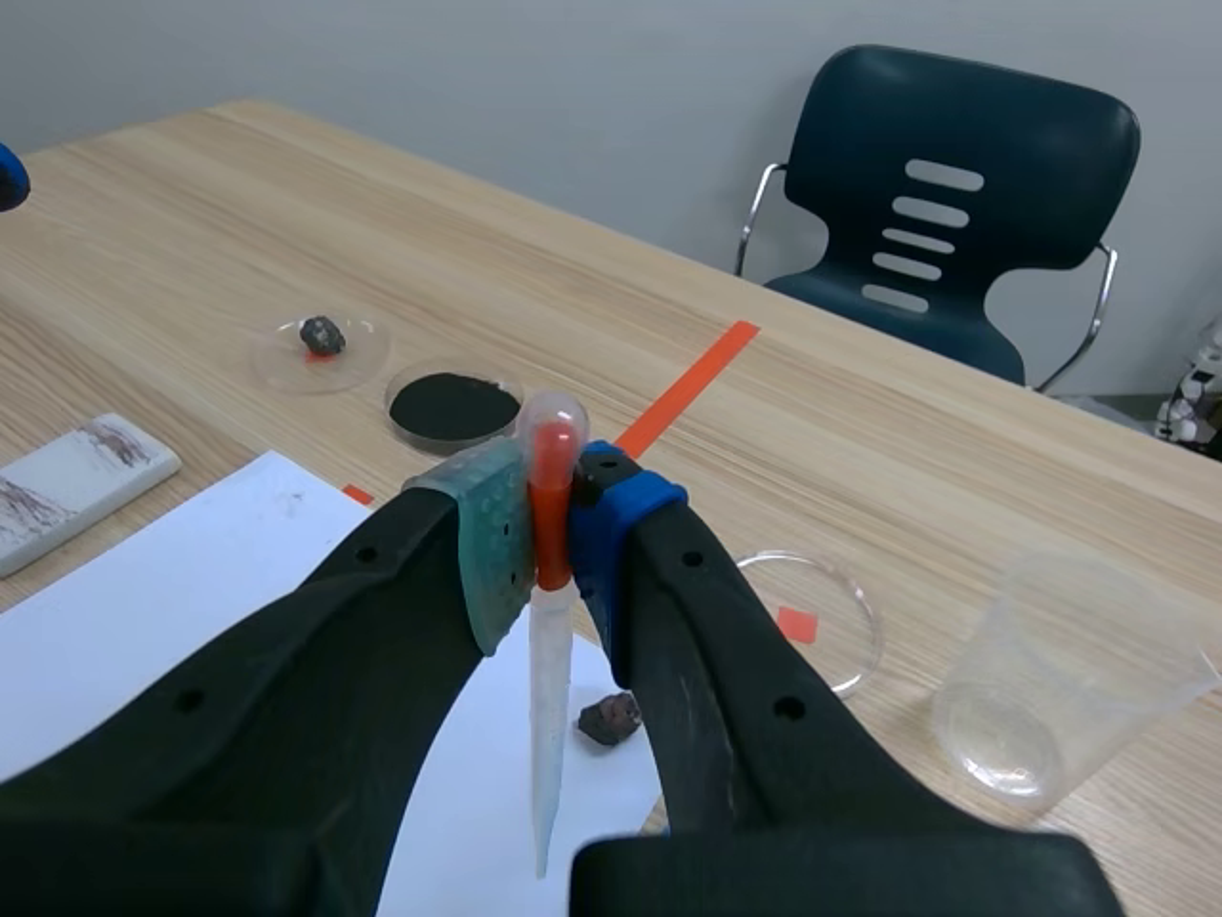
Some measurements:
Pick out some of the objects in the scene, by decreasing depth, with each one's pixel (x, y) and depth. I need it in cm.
1. dark green chair: [932, 178]; 108.5 cm
2. clear petri dish: [281, 360]; 51.1 cm
3. dark rock: [321, 335]; 50.4 cm
4. clear petri dish: [440, 407]; 48.6 cm
5. clear petri dish: [821, 612]; 40.1 cm
6. white paper sheet: [73, 654]; 34.0 cm
7. clear plastic beaker: [1074, 658]; 33.0 cm
8. dark rock: [611, 721]; 32.5 cm

